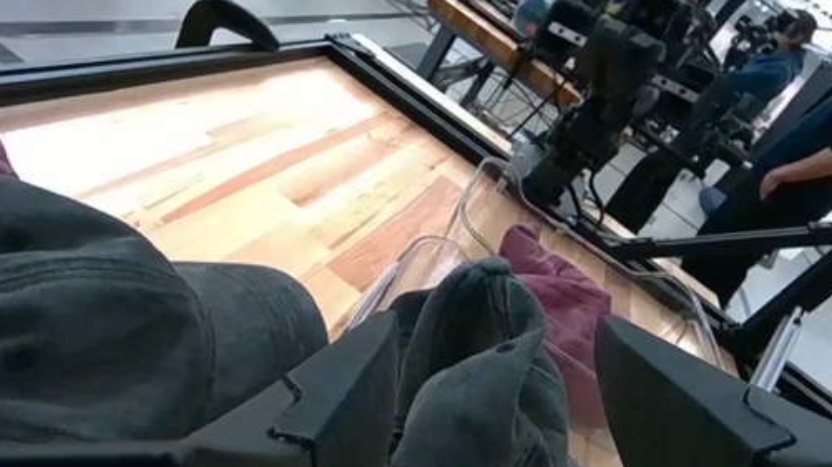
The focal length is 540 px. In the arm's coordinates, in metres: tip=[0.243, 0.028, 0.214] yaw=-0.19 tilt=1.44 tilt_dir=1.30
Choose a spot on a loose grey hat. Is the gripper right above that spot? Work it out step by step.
Loose grey hat: at (62, 328)
Where the gripper would land: below the image
Error right in the image ≈ -0.119 m
Error up in the image ≈ 0.102 m
Image right, in the arm's axes = (cos(yaw), sin(yaw)) = (cos(-0.19), sin(-0.19)) = (0.982, -0.189)
Image up, in the arm's axes = (-sin(yaw), cos(yaw)) = (0.189, 0.982)
Move = error right · image right + error up · image up = -0.119 · (0.982, -0.189) + 0.102 · (0.189, 0.982) = (-0.098, 0.123) m
New position = tip + move = (0.243, 0.028) + (-0.098, 0.123) = (0.145, 0.151) m
Distance to move = √((-0.098)² + 0.123²) = 0.157 m
Lined up (within 0.02 m)? 0.157 ≥ 0.02, so no
